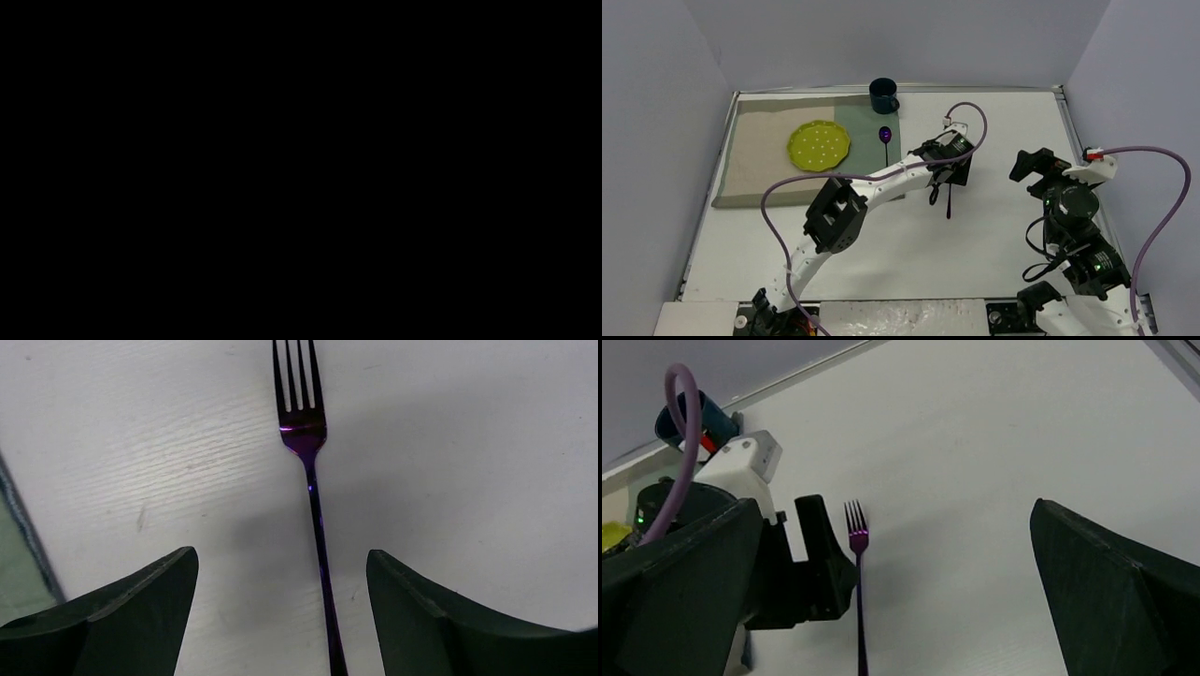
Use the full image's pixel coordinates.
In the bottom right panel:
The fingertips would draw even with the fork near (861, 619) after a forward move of 0.085 meters.
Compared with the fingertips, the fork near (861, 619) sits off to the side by 0.032 meters left.
